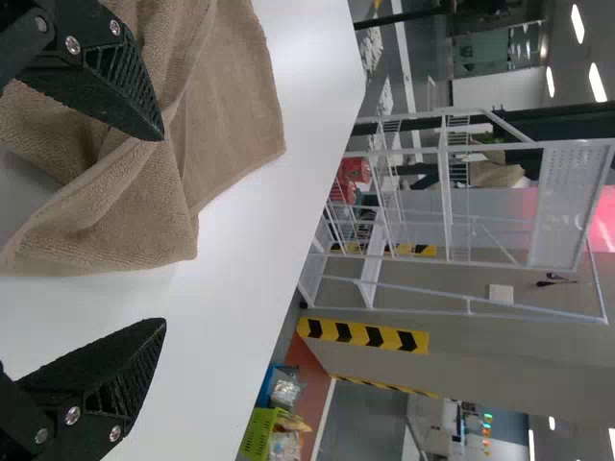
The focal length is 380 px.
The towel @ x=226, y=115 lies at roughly 428 mm from the camera.
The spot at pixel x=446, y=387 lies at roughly 2423 mm from the camera.
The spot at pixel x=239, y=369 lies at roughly 456 mm from the camera.
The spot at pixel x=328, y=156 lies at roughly 709 mm from the camera.
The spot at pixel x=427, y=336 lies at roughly 2079 mm from the camera.
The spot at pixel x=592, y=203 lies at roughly 1372 mm from the camera.
